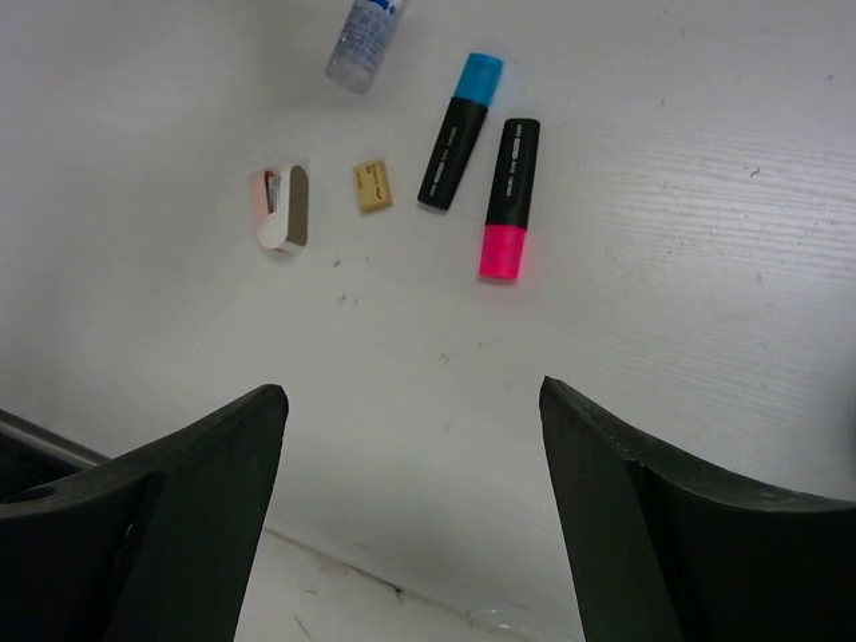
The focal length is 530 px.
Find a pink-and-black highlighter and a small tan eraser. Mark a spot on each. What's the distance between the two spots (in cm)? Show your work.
Pink-and-black highlighter: at (506, 224), depth ≈ 33.5 cm
Small tan eraser: at (369, 174), depth ≈ 37.3 cm
Offset across the image ≈ 10.0 cm
Depth offset = 37.3 − 33.5 = 3.8 cm
Straight-line distance = √(offset across the image² + depth offset²) = √(10.0² + 3.8²) = 10.7 cm
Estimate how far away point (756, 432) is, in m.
0.30
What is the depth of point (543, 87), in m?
0.35
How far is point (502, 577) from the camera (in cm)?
33.8
